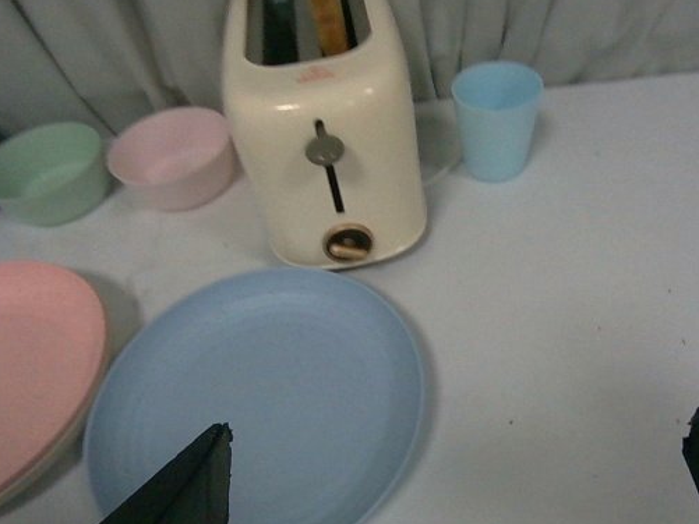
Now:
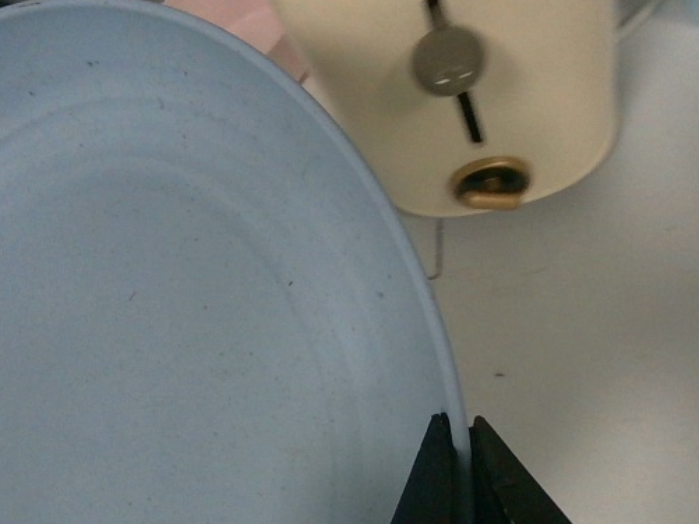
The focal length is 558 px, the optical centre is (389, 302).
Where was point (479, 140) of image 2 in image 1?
[341, 210]
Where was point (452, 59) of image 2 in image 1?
[327, 148]
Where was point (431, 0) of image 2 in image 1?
[317, 122]
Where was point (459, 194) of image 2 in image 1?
[328, 247]
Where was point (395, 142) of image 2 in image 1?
[291, 208]
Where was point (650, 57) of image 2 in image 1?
[448, 194]
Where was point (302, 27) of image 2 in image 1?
[245, 131]
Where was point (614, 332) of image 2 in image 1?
[426, 338]
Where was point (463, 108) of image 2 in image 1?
[332, 188]
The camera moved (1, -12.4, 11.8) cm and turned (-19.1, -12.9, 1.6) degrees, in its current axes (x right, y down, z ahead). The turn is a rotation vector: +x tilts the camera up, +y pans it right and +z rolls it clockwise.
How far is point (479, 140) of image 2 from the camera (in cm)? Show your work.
Same point in image 1: (341, 210)
Lens distortion: small
Without the rotation = (341, 210) rotated by (19.1, 12.9, -1.6) degrees = (465, -3)
Shift in y = -3 - 140 = -143 px
Pixels from centre = -3 - 302 = -305 px
Depth = (focal length * move down - pixels from centre * move ahead) / shift = (558 * (-12.4) - (-305) * 11.8) / (-143) = (-6919.2 - (-3599)) / (-143) = -3320.2 / (-143) = 23.2 cm
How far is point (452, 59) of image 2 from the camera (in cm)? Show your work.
Same point in image 1: (327, 148)
Lens distortion: small
Without the rotation = (327, 148) rotated by (19.1, 12.9, -1.6) degrees = (447, -82)
Shift in y = -82 - 59 = -141 px
Pixels from centre = -82 - 302 = -384 px
Depth = (focal length * move down - pixels from centre * move ahead) / shift = (558 * (-12.4) - (-384) * 11.8) / (-141) = (-6919.2 - (-4531.2)) / (-141) = -2388 / (-141) = 16.9 cm
